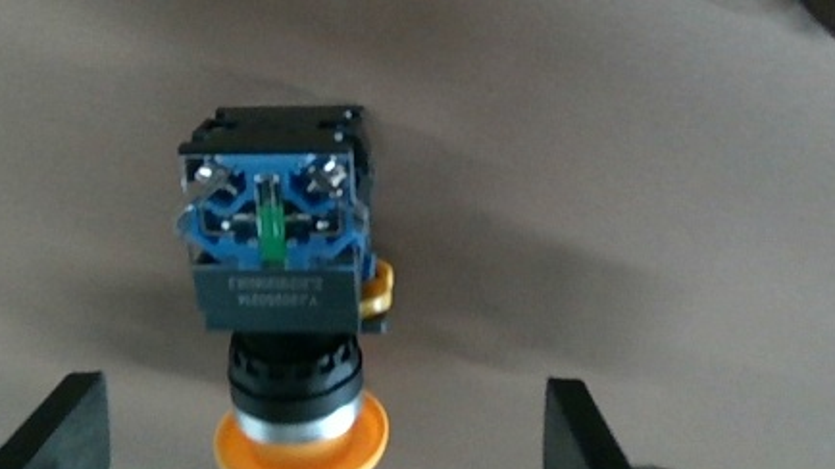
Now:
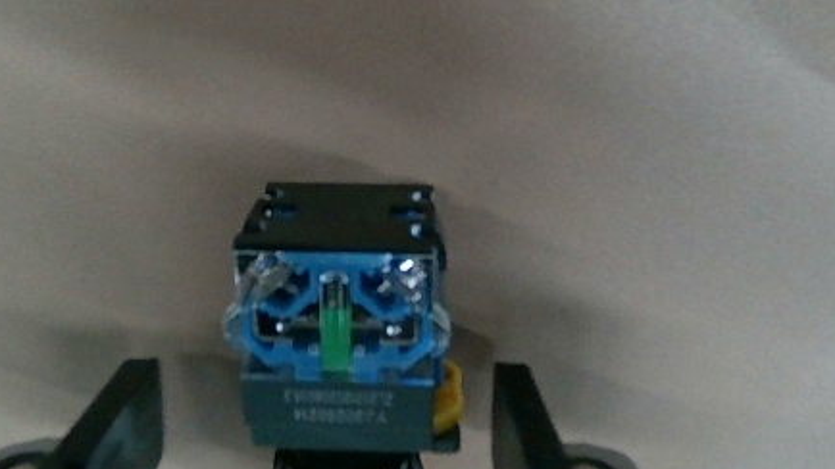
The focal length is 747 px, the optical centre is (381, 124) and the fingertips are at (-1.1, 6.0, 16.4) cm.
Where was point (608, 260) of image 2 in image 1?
[538, 181]
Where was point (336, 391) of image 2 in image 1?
[273, 278]
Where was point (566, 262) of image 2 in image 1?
[512, 190]
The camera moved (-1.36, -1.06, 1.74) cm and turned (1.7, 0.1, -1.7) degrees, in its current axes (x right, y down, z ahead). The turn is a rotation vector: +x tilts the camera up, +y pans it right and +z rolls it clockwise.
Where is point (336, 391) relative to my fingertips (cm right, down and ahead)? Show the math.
Match in image 1: (273, 278)
Lens distortion: small
With the camera's turn undone = (273, 278) rotated by (-1.7, -0.1, 1.7) degrees = (266, 298)
Parallax in y = 298 - 391 = -93 px
Pixels from centre = 298 - 124 = 174 px
Depth = (focal length · move down - pixels from centre · move ahead) / parallax = (747 · (-1.06) - 174 · 1.74) / (-93) = (-791.82 - 302.76) / (-93) = -1094.58 / (-93) = 11.8 cm
Right of the camera = (x - centre x) · depth / focal length = (336 - 381) · 11.8 / 747 = -0.7 cm
Down from the camera = (y - centre y) · depth / focal length = (391 - 124) · 11.8 / 747 = 4.2 cm
Offset = (right, down, depth) - fingertips = (-0.7, 4.2, 11.8) - (-1.1, 6.0, 16.4) = (0.4, -1.8, -4.6) cm
Between the fingers? no
